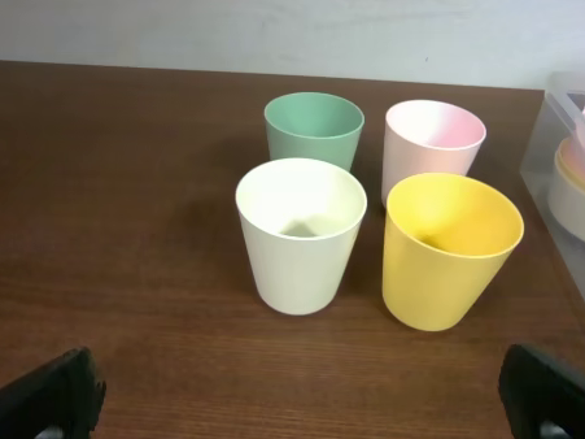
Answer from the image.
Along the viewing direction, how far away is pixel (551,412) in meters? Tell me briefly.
Depth: 0.077 metres.
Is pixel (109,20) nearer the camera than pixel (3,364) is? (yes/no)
No.
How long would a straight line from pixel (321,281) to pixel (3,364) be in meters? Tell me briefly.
That's roughly 0.199 metres.
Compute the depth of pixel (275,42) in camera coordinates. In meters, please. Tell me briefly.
Its depth is about 0.575 metres.
